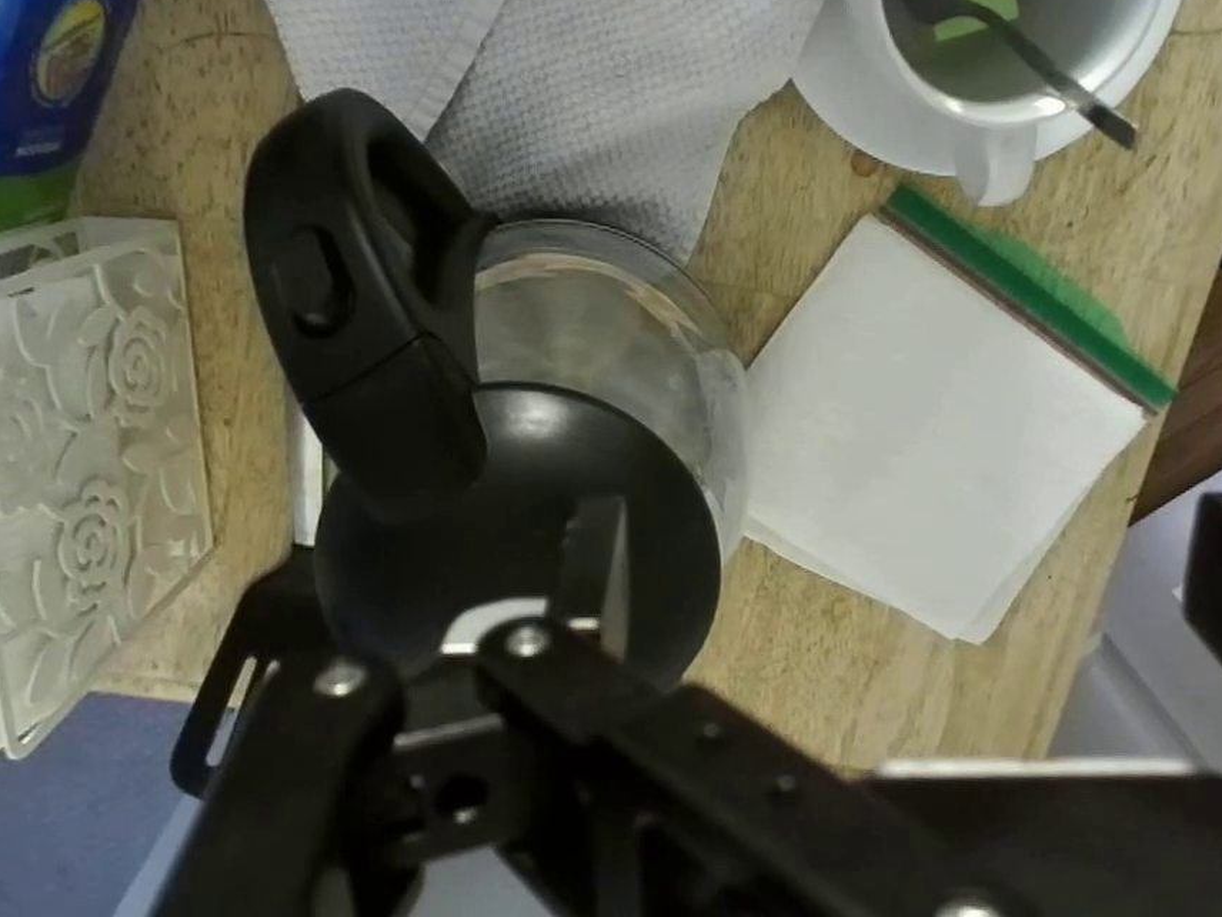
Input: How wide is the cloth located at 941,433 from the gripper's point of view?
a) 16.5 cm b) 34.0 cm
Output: a)
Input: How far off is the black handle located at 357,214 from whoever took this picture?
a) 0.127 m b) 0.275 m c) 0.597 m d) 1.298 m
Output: b)
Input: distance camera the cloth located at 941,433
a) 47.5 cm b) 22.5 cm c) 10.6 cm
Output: a)
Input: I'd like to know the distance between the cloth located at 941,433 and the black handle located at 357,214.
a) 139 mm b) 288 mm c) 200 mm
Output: b)
